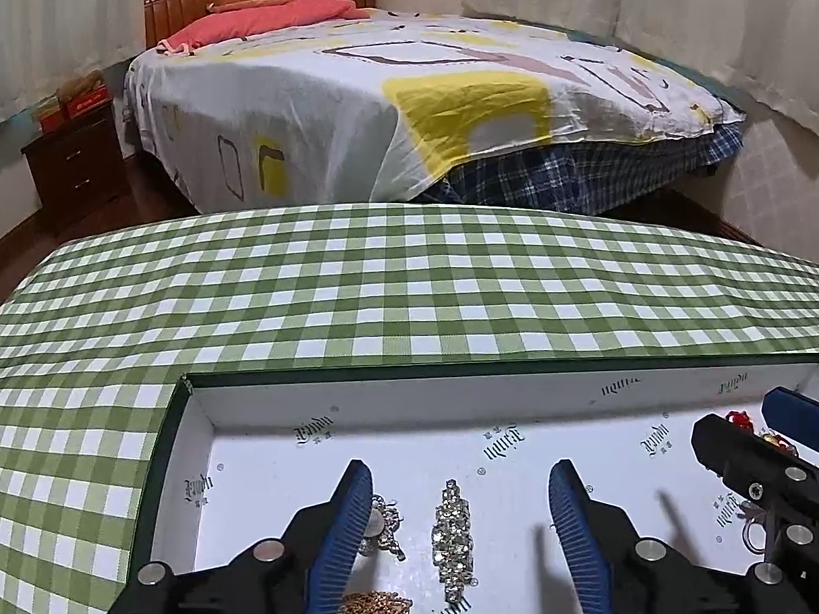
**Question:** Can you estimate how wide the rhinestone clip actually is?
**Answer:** 1.5 cm.

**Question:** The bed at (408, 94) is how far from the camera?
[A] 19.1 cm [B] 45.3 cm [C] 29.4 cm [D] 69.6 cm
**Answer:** [C]

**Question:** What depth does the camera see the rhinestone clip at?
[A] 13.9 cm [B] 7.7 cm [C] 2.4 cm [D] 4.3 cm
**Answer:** [A]

